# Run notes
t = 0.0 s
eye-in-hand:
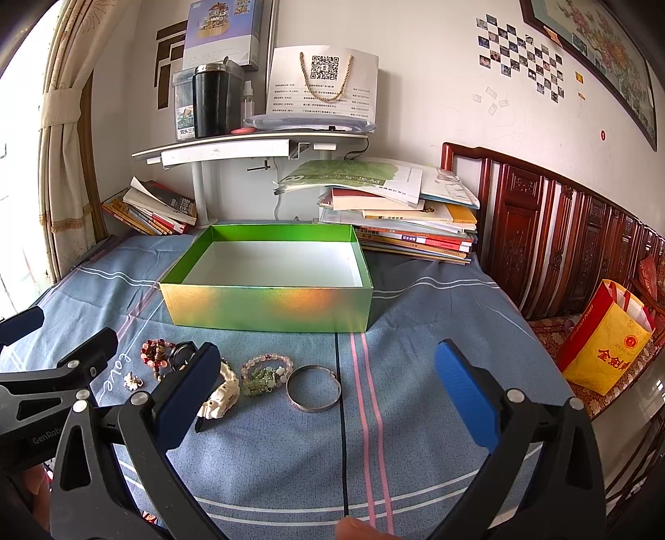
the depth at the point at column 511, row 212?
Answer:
roughly 65.7 centimetres
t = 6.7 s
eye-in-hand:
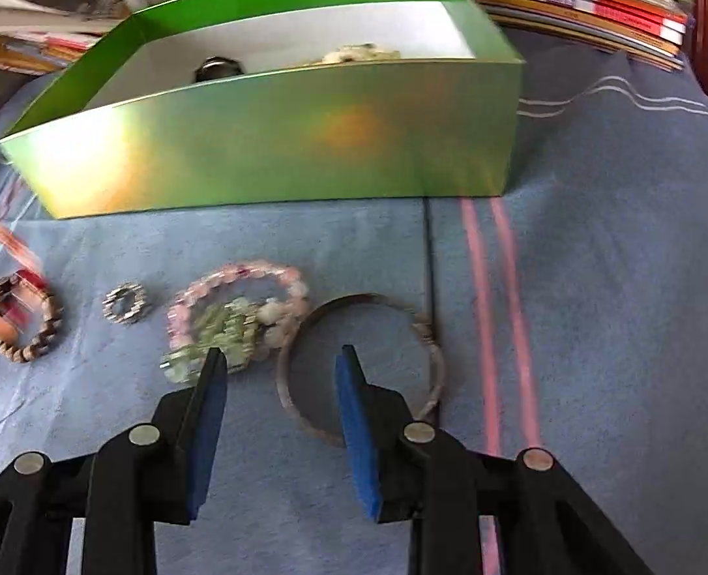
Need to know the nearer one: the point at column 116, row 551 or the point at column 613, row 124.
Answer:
the point at column 116, row 551
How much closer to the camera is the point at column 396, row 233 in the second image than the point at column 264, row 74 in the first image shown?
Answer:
32.6 centimetres
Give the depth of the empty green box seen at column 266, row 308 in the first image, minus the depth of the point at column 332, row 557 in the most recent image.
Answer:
19.1 centimetres
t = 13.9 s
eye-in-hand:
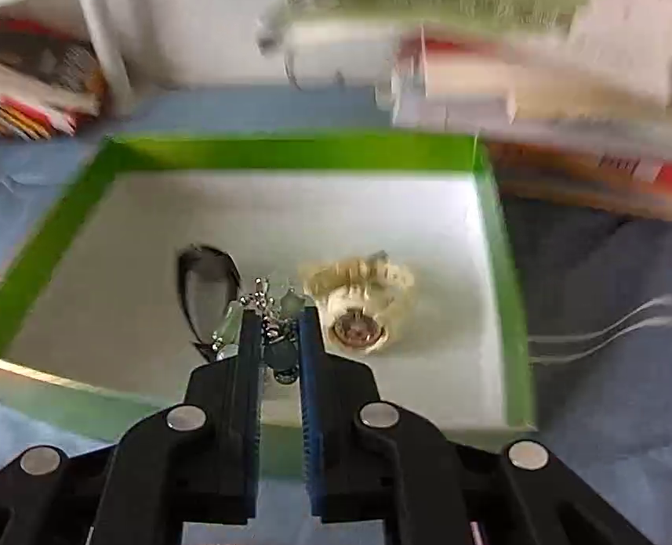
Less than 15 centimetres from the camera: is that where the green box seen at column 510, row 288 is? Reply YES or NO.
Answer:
NO
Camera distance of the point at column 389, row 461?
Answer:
roughly 7.5 centimetres
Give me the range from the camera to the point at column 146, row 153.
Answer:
roughly 33.3 centimetres
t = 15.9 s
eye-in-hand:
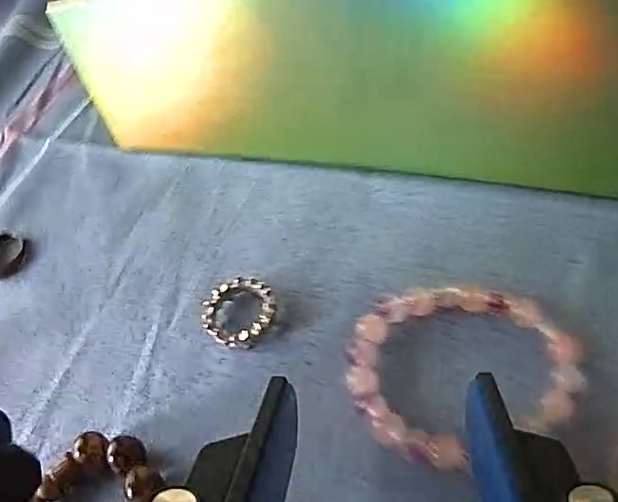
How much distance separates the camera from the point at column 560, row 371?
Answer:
roughly 13.0 centimetres
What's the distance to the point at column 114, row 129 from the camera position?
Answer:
roughly 22.9 centimetres
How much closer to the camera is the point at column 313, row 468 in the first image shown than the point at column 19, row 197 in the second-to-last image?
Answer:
23.1 centimetres
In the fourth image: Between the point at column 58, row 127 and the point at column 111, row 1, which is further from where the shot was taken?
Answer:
the point at column 58, row 127
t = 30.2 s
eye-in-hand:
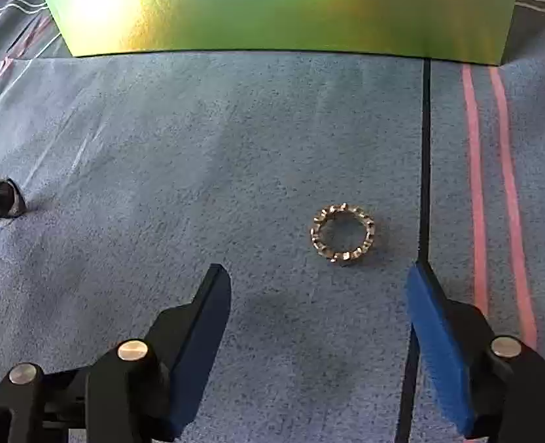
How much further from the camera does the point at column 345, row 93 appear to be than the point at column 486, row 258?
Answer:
roughly 5.3 centimetres
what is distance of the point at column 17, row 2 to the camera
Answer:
roughly 34.5 centimetres
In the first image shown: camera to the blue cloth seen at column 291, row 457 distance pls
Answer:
roughly 18.3 centimetres
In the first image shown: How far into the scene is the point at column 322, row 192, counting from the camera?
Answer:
roughly 61.9 centimetres
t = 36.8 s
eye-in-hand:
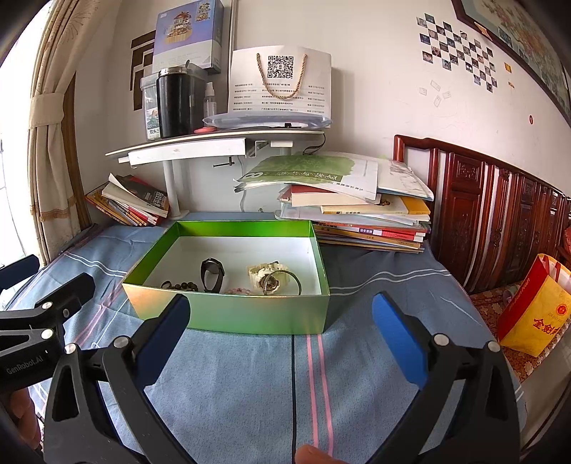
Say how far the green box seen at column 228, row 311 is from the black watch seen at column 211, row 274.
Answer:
roughly 13.5 centimetres
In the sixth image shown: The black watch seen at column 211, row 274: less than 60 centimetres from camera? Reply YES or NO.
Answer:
YES
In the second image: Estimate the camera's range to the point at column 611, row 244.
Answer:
roughly 16.5 centimetres
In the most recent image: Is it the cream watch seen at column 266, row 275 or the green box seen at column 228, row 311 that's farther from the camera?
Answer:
the cream watch
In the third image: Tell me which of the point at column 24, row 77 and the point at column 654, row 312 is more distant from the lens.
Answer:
the point at column 24, row 77
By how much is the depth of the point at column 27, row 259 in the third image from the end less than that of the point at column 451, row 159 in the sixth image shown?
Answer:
32.8 centimetres
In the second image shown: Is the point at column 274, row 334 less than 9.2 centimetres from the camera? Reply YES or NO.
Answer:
NO
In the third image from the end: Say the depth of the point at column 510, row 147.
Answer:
roughly 15.9 centimetres
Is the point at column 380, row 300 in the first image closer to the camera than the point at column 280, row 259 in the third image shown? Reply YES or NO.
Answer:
NO
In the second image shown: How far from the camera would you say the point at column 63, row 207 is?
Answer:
roughly 20.0 centimetres
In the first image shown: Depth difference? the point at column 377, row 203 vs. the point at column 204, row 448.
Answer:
roughly 26.5 centimetres
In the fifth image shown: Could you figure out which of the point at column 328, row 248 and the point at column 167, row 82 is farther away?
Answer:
the point at column 167, row 82
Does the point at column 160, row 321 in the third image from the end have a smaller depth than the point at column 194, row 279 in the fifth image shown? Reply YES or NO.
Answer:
NO
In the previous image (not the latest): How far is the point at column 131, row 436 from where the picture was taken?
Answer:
roughly 5.8 centimetres
